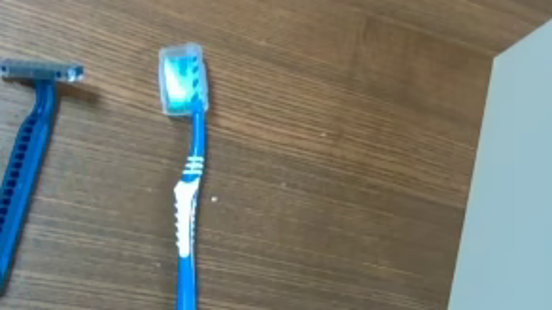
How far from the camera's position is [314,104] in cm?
34.8

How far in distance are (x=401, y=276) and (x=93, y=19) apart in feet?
0.702

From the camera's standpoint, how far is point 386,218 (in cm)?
34.2

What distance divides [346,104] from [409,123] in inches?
1.58

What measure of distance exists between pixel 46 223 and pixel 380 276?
17.2 cm

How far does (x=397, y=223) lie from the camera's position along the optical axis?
34.2 cm

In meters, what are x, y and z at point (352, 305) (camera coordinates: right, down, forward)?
(0.042, 0.080, 0.324)

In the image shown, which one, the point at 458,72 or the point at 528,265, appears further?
the point at 458,72

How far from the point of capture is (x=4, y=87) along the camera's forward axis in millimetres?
310

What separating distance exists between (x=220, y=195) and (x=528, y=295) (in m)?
0.160

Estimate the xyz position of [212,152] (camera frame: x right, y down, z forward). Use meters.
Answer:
(-0.032, -0.001, 0.327)

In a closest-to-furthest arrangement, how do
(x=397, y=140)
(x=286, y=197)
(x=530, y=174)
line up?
1. (x=530, y=174)
2. (x=286, y=197)
3. (x=397, y=140)

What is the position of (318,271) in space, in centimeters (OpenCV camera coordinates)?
(2.3, 6.2, 32.5)

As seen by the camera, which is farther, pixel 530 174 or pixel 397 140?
pixel 397 140

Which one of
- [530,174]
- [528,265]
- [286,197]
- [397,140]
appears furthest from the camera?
[397,140]

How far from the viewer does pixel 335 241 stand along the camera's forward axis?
33.1cm

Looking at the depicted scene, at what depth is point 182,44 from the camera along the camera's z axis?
1.110 ft

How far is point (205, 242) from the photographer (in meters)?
0.314

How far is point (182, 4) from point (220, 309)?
0.164 m

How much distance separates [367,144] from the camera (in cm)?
35.0

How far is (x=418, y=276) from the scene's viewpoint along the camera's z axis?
337 mm

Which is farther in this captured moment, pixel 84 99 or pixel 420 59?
pixel 420 59

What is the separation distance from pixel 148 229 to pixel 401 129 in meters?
0.154
